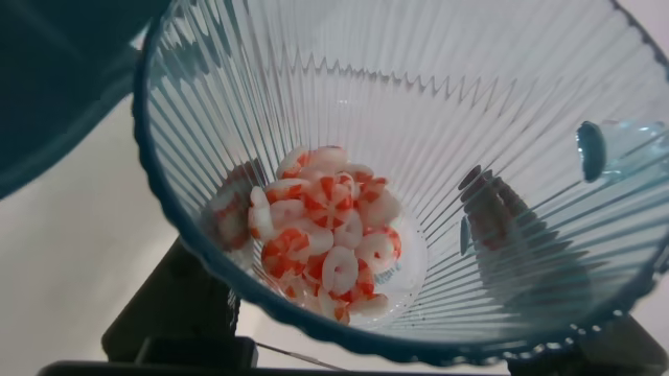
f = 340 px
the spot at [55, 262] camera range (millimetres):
173
